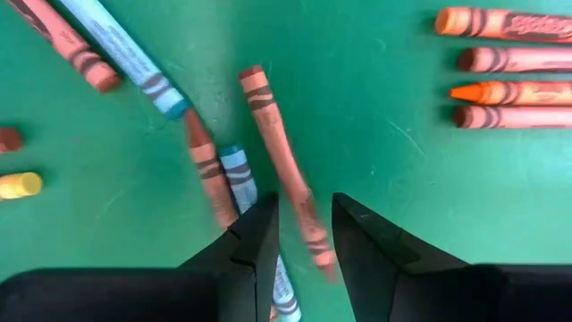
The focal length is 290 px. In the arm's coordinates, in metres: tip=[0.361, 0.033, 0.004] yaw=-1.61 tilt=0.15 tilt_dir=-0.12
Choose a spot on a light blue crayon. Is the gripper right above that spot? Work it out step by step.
Light blue crayon: at (239, 175)
Where the gripper would land: (310, 204)
Gap right in the image ≈ -0.026 m
Gap up in the image ≈ 0.013 m
Image right, in the arm's axes = (cos(yaw), sin(yaw)) = (cos(-1.61), sin(-1.61)) = (-0.039, -0.999)
Image up, in the arm's axes = (-sin(yaw), cos(yaw)) = (0.999, -0.039)
Move = gap right * image right + gap up * image up = -0.026 * (-0.039, -0.999) + 0.013 * (0.999, -0.039) = (0.014, 0.025) m
New position = tip + move = (0.361, 0.033) + (0.014, 0.025) = (0.375, 0.058) m
Length of the move = sqrt(0.014^2 + 0.025^2) = 0.029 m
Lined up (within 0.02 m)? 0.029 >= 0.02, so no
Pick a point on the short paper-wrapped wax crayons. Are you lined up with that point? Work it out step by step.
Short paper-wrapped wax crayons: at (285, 170)
Where the gripper would land: (310, 204)
Gap right in the image ≈ -0.010 m
Gap up in the image ≈ 0.015 m
Image right, in the arm's axes = (cos(yaw), sin(yaw)) = (cos(-1.61), sin(-1.61)) = (-0.039, -0.999)
Image up, in the arm's axes = (-sin(yaw), cos(yaw)) = (0.999, -0.039)
Move = gap right * image right + gap up * image up = -0.010 * (-0.039, -0.999) + 0.015 * (0.999, -0.039) = (0.015, 0.009) m
New position = tip + move = (0.361, 0.033) + (0.015, 0.009) = (0.376, 0.042) m
Length of the move = sqrt(0.015^2 + 0.009^2) = 0.017 m
Lined up (within 0.02 m)? 0.017 < 0.02, so yes
